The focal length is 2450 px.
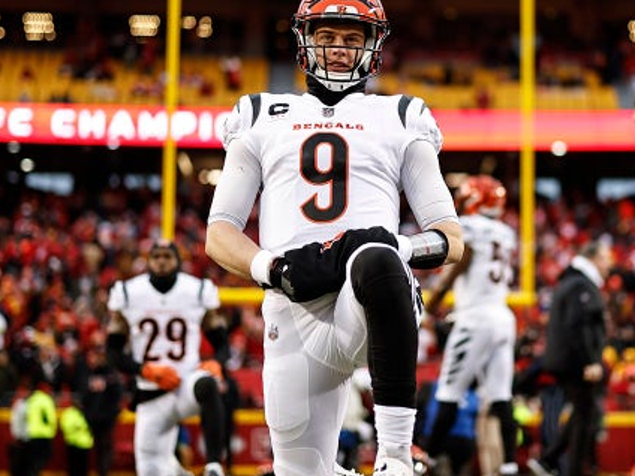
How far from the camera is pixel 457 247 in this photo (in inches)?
297

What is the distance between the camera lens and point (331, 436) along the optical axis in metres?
7.61

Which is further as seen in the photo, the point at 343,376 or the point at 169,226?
the point at 169,226

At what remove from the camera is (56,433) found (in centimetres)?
2236

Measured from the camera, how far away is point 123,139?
30.5 meters

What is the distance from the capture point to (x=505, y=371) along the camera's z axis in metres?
14.8

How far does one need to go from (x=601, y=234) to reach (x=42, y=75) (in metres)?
11.9

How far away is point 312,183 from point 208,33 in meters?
44.1

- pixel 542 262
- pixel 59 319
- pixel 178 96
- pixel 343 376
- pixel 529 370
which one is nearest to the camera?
pixel 343 376

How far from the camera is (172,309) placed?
46.1ft

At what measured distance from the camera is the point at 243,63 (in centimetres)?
5014

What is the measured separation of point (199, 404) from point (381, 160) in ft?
19.6

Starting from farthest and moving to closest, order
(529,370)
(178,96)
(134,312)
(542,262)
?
(178,96), (542,262), (529,370), (134,312)

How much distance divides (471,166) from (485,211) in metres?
36.0

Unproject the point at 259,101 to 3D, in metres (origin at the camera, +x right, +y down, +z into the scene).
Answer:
(-0.18, -0.44, 7.87)

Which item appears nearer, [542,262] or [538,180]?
[542,262]

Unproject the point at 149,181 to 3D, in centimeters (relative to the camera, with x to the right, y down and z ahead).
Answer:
(-335, -112, 4884)

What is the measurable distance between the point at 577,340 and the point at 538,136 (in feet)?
60.0

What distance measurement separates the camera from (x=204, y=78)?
48.7 m

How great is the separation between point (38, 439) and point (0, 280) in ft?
46.9

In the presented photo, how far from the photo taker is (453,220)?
773 cm

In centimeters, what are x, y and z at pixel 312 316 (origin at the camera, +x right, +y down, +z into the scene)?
(-2, 23, 732)

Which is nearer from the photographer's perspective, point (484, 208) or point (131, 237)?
point (484, 208)
